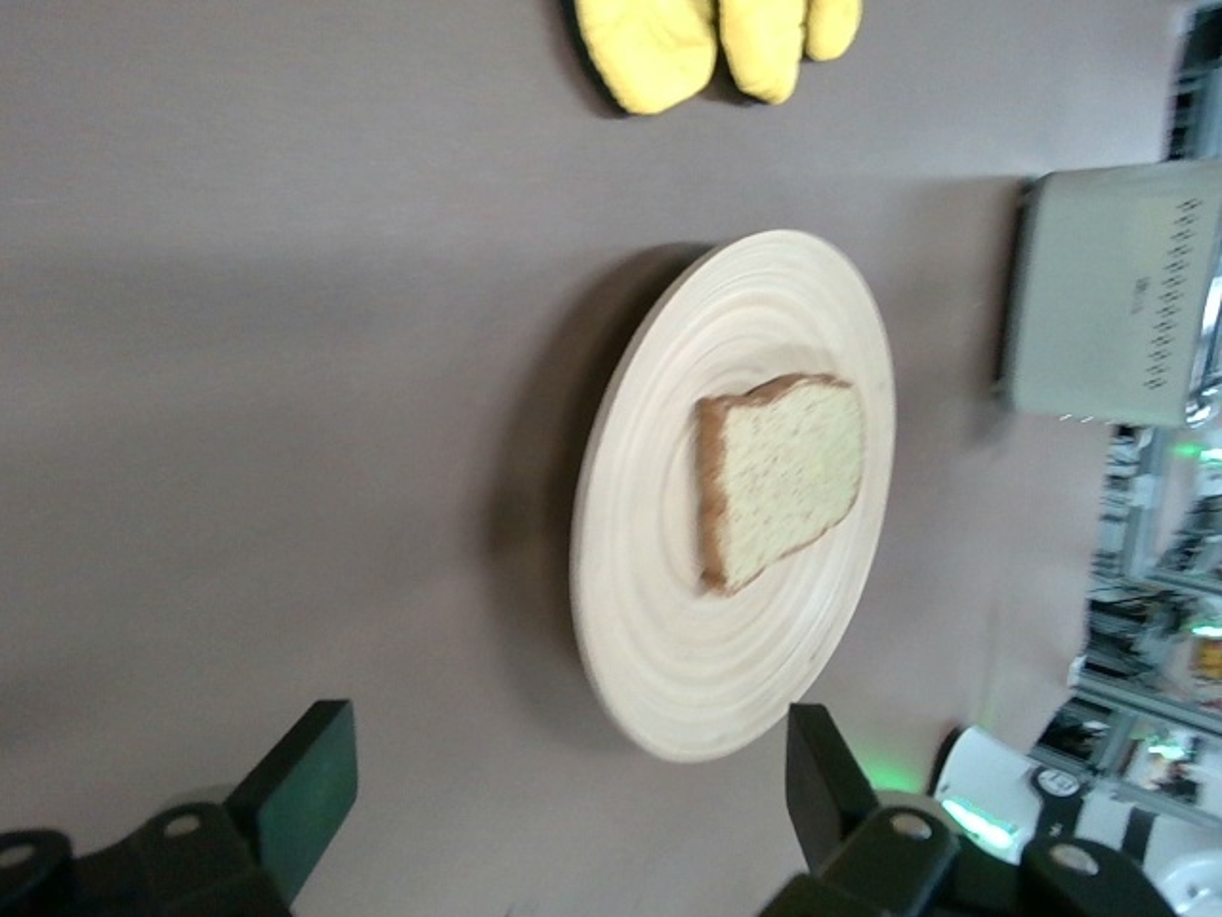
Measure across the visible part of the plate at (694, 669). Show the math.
Real size ~ 28.6 cm
Edge pixels: (679, 759), (784, 231)
Apparent size = sqrt((784 - 679)**2 + (759 - 231)**2) = 538 px
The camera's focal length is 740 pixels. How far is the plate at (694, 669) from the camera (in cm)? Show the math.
Distance = focal length * real size / apparent size = 740 * 28.6 / 538 = 39.3 cm
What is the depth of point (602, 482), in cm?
33.4
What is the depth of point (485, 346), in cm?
31.6
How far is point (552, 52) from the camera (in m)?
0.315
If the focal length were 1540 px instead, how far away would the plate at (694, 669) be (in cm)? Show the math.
Distance = focal length * real size / apparent size = 1540 * 28.6 / 538 = 81.9 cm
